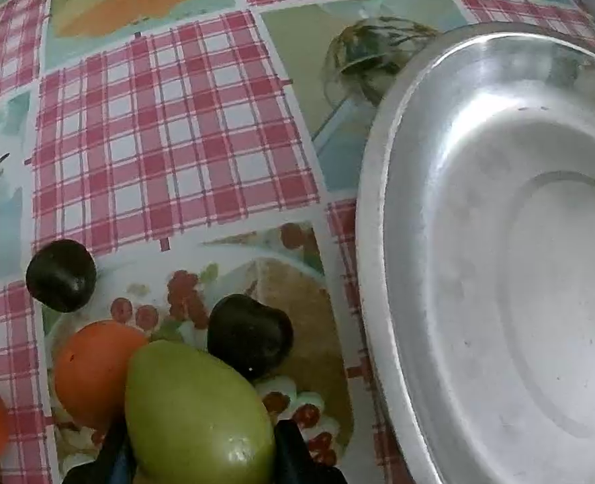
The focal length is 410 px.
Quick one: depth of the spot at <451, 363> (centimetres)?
I'd say 13.4 cm.

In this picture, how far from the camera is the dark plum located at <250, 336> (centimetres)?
About 12.2 cm.

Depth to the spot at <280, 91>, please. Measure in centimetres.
Approximately 17.7 cm.

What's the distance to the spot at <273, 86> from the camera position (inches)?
The spot at <273, 86> sits about 7.0 in away.

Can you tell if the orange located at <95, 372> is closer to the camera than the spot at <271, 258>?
Yes

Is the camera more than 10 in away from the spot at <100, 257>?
No

